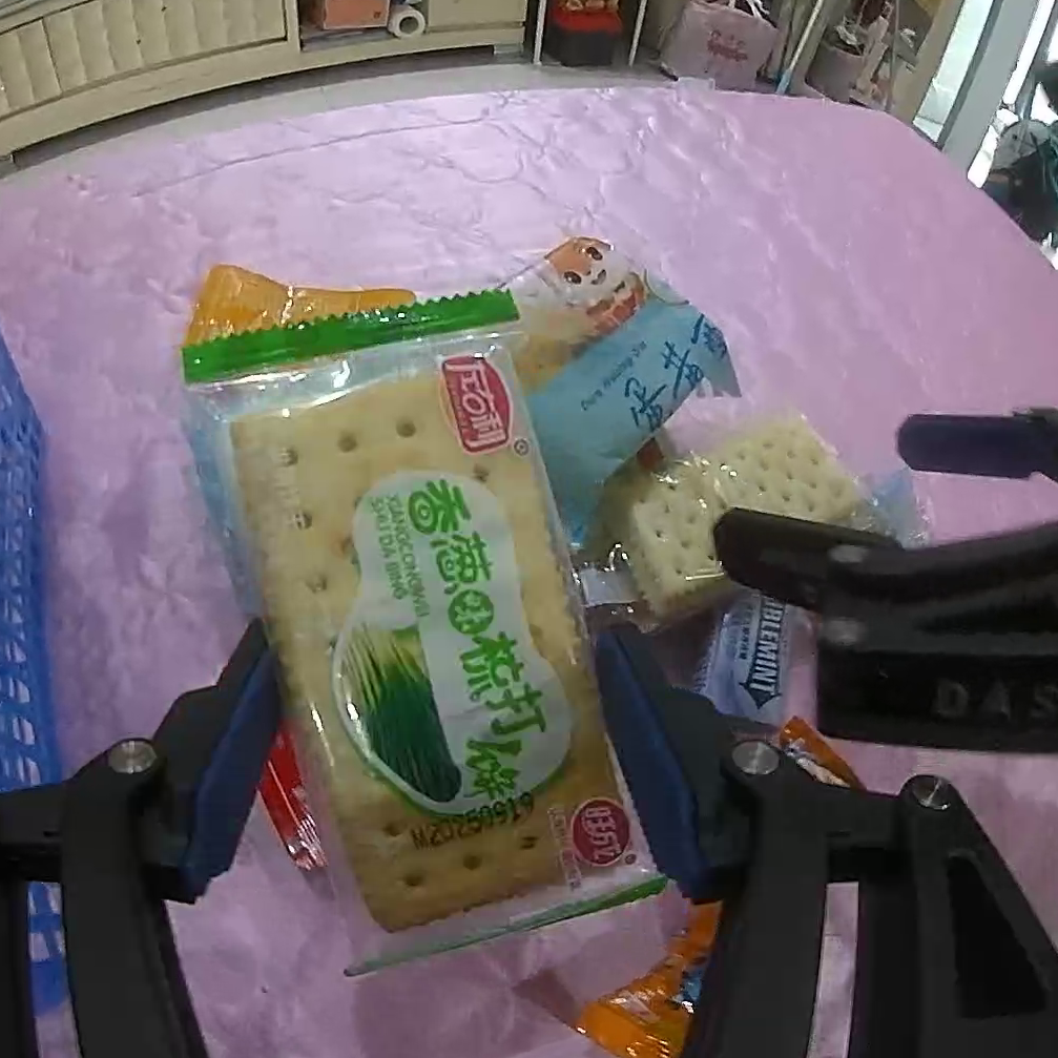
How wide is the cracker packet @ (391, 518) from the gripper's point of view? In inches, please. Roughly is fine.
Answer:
About 2 inches.
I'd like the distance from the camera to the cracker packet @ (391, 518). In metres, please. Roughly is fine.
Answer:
The cracker packet @ (391, 518) sits about 0.11 metres away.
